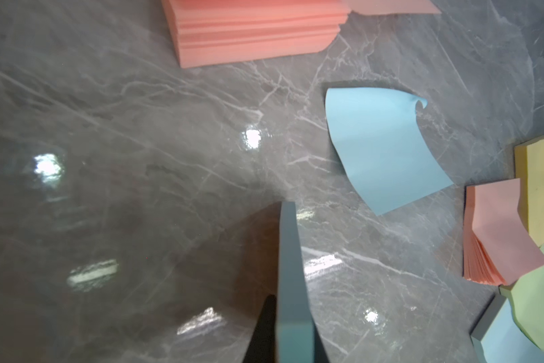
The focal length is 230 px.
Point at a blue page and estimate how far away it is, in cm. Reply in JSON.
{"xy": [393, 169], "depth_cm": 14.1}
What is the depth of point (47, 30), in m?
0.082
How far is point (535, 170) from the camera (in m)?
0.221
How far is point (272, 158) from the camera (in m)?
0.119
